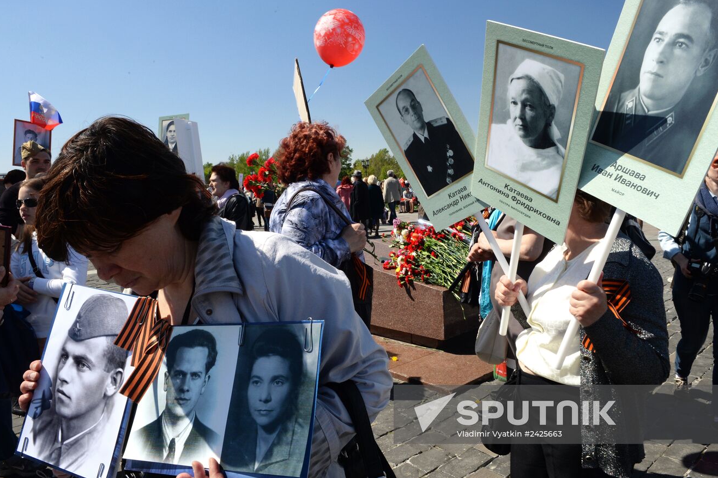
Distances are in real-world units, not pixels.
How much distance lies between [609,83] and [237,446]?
1329mm

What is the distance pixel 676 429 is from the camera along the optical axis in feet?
12.0

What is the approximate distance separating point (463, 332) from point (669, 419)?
6.83ft

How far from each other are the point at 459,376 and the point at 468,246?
158cm

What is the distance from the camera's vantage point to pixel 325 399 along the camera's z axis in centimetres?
133

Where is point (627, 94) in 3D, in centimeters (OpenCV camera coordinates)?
(72, -39, 139)

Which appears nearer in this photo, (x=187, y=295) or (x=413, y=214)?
(x=187, y=295)

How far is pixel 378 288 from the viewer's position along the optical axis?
5841mm

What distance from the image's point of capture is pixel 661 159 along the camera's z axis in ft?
4.37

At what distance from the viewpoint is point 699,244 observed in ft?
12.7

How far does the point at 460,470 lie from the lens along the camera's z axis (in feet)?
10.7

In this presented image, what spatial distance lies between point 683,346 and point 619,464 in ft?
8.92

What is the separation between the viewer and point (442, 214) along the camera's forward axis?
6.24 feet

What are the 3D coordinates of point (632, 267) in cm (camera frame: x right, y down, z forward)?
(100, 10, 188)

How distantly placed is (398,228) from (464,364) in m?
2.05

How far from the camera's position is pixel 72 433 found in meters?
1.43

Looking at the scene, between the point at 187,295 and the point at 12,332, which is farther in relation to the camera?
the point at 12,332

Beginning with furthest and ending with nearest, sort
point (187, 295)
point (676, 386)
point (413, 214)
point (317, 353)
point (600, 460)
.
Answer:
point (413, 214), point (676, 386), point (600, 460), point (187, 295), point (317, 353)

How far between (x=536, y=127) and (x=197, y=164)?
10.8 feet

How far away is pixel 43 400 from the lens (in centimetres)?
152

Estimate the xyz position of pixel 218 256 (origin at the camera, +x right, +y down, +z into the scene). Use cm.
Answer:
(-36, 4, 134)

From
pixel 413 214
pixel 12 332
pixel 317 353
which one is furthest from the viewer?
pixel 413 214

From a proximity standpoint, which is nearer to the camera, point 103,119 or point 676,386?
point 103,119
